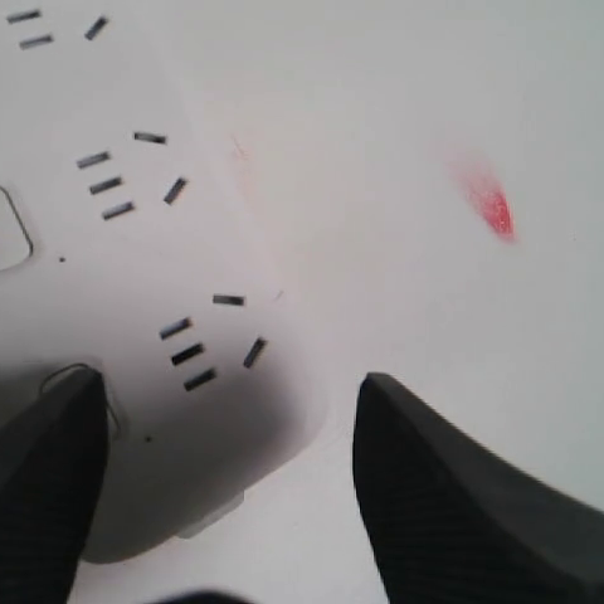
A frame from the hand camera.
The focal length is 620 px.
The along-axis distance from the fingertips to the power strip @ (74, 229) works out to 2.6 centimeters.
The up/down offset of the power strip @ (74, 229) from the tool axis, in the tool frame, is 3.7 centimeters up.
